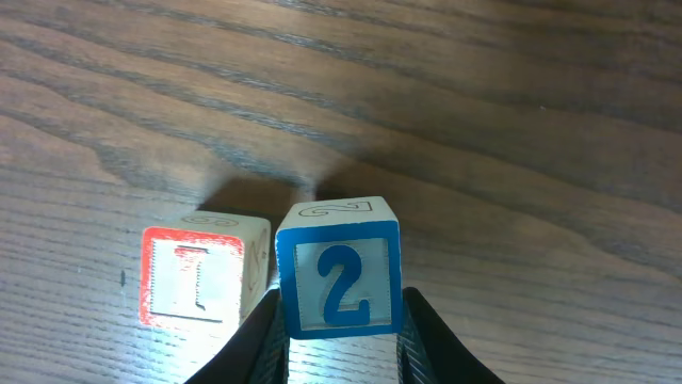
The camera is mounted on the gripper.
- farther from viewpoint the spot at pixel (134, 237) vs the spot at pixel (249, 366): The spot at pixel (134, 237).
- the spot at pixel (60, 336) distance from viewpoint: 136 mm.
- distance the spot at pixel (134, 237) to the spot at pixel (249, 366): 93 mm.
